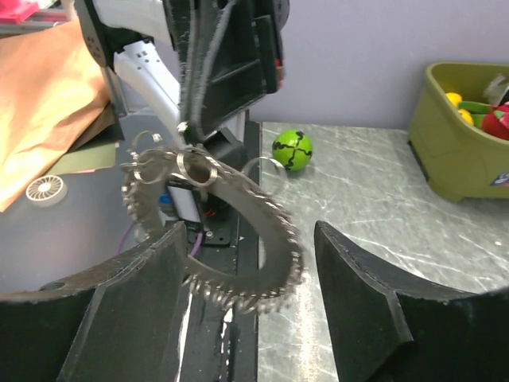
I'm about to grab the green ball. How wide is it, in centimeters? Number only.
7.8
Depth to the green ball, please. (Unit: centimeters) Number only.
59.8
